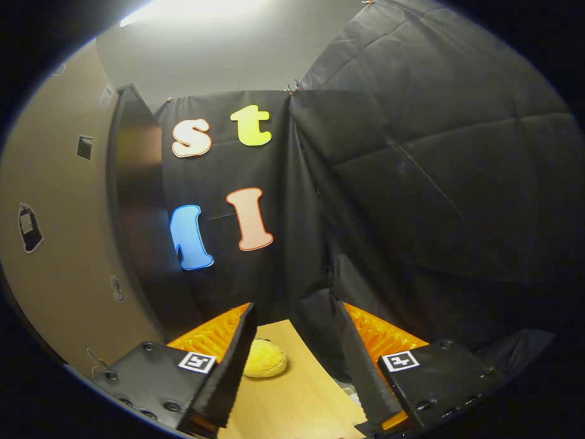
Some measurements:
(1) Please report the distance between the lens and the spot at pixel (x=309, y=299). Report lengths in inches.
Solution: about 31.2in
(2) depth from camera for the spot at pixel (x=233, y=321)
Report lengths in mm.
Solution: about 105mm
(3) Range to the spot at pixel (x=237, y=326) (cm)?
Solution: about 9.9cm
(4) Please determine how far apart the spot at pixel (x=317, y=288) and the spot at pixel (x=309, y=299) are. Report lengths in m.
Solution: about 0.068m
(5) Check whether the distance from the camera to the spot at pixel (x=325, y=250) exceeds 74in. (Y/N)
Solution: N
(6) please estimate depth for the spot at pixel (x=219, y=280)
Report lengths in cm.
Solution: about 70.6cm
